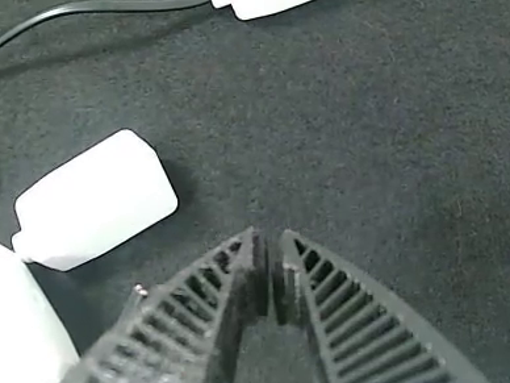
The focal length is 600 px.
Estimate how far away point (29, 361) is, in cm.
17.5
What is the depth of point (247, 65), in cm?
23.9
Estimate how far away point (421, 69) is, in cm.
22.8
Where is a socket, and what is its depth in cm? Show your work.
Position in the image: (96, 199)
Endpoints: (63, 165), (113, 247)
Apparent size = sqrt((113 - 63)^2 + (247 - 165)^2) = 96 px
Real size ≈ 3.3 cm
Distance from the camera = focal length * real size / apparent size = 600 * 3.3 / 96 = 20.6 cm
